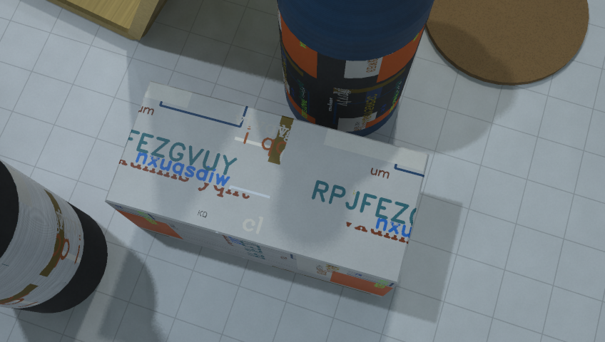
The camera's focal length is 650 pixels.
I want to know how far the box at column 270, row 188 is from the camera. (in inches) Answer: 11.8
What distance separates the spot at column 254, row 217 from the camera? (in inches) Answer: 11.6
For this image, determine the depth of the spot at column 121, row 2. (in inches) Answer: 15.4
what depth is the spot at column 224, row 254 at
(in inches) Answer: 14.2
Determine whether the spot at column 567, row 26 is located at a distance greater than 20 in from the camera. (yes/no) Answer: No.
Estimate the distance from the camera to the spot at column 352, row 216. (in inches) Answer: 11.6
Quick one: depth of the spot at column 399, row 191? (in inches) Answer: 11.7
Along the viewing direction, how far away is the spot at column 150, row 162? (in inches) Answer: 11.9
